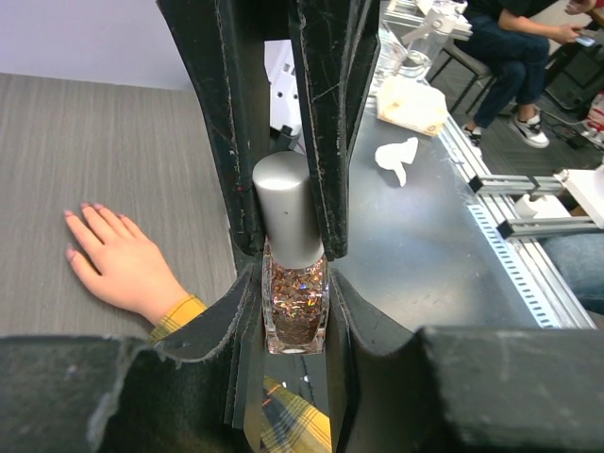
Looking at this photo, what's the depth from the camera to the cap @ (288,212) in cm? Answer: I'd estimate 8.8 cm.
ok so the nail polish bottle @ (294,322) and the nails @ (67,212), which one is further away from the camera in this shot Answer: That's the nails.
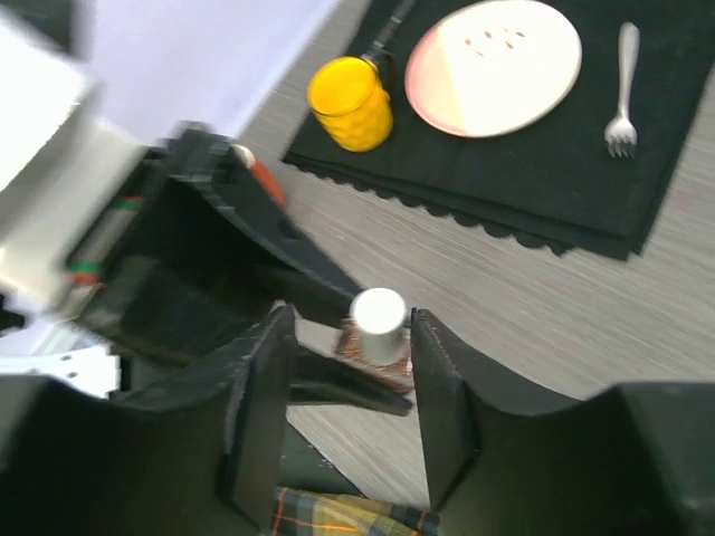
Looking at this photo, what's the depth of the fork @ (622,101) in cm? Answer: I'd estimate 47.8 cm.
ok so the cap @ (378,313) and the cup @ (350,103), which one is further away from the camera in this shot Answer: That's the cup.
